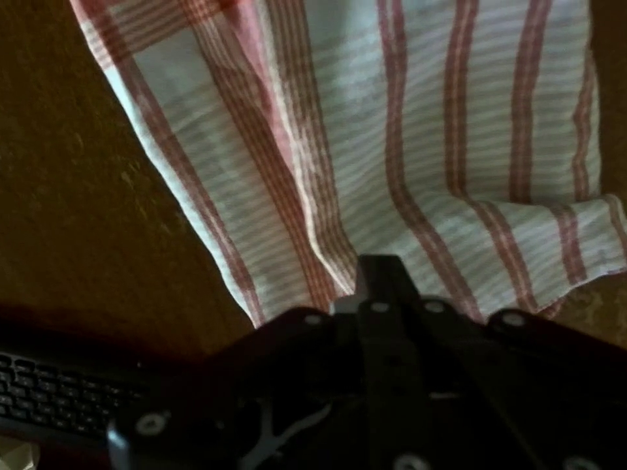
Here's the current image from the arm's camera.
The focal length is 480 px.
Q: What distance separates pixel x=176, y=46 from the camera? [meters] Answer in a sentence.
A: From the viewpoint of this photo, pixel x=176, y=46 is 0.209 m away.
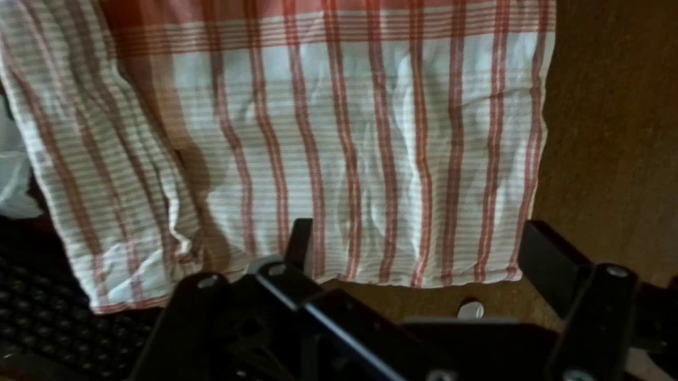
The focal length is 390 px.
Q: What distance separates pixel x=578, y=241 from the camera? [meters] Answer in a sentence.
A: From the viewpoint of this photo, pixel x=578, y=241 is 0.352 m away.
